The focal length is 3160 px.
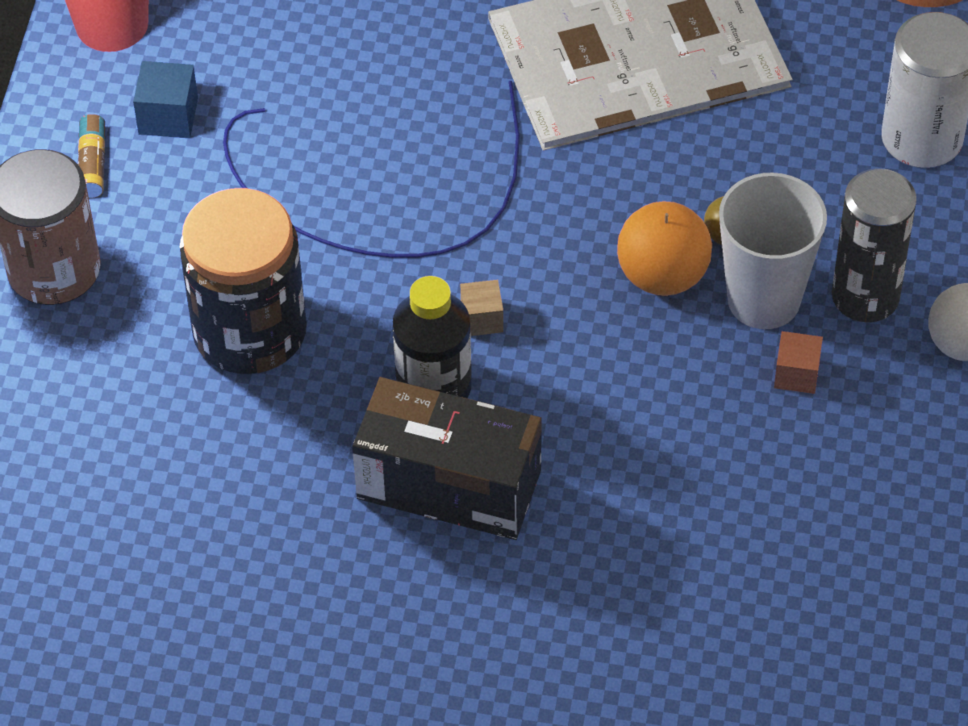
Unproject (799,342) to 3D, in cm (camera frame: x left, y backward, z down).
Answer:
(-24.0, -240.5, -1.6)

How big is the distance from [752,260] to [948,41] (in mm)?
252

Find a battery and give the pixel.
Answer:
(92, 152)

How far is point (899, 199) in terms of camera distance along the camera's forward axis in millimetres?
2352

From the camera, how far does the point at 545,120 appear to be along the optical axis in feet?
8.39

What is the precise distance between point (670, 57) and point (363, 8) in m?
0.26

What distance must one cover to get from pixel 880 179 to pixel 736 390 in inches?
7.75

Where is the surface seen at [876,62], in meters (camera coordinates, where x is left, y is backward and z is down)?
(-0.323, -2.600, -0.247)

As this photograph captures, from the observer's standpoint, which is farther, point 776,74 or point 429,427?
point 776,74

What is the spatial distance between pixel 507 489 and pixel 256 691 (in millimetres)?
232

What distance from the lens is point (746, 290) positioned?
240.7 cm

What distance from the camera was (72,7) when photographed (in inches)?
101.47

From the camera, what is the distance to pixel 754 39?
2602 millimetres

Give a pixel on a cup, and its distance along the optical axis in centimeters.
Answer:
[769,246], 245.6 centimeters

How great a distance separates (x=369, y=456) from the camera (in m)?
2.31

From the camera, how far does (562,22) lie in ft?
8.58

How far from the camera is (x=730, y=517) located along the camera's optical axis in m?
2.35

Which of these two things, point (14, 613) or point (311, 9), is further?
point (311, 9)
